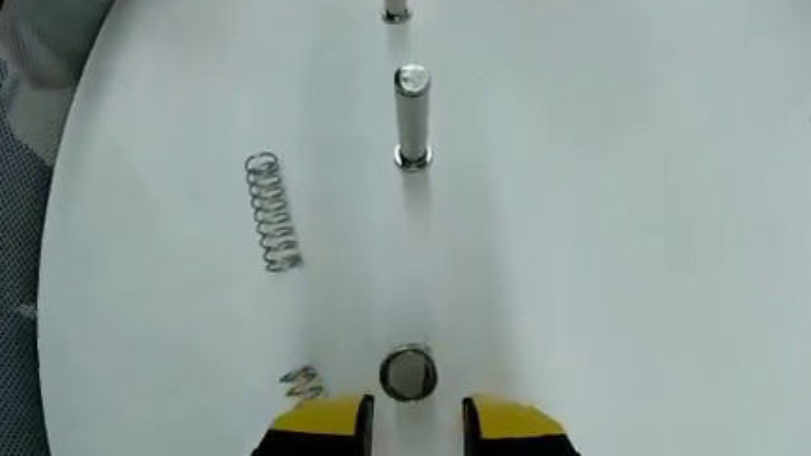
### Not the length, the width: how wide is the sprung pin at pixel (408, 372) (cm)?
2.3 cm

